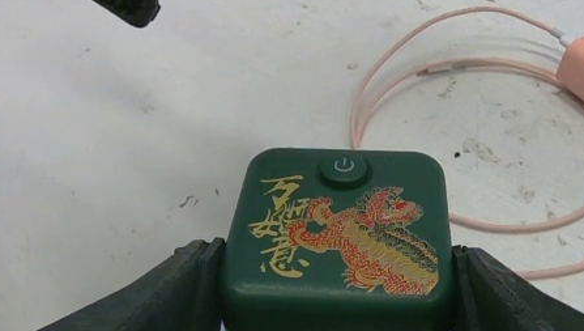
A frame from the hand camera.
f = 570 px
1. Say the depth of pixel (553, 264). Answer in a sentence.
Relative to the camera, pixel (553, 264) sits at a depth of 24 cm.
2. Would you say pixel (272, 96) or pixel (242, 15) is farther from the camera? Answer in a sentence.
Of pixel (272, 96) and pixel (242, 15), the one farther from the camera is pixel (242, 15).
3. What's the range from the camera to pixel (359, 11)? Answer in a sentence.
Pixel (359, 11) lies at roughly 39 cm from the camera.
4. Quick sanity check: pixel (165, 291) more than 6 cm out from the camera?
Yes
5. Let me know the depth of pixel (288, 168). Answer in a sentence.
The distance from the camera to pixel (288, 168) is 15 cm.
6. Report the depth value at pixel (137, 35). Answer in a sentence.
From where the picture was taken, pixel (137, 35) is about 41 cm away.
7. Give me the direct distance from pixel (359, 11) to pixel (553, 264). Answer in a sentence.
From pixel (359, 11) to pixel (553, 264) it is 22 cm.
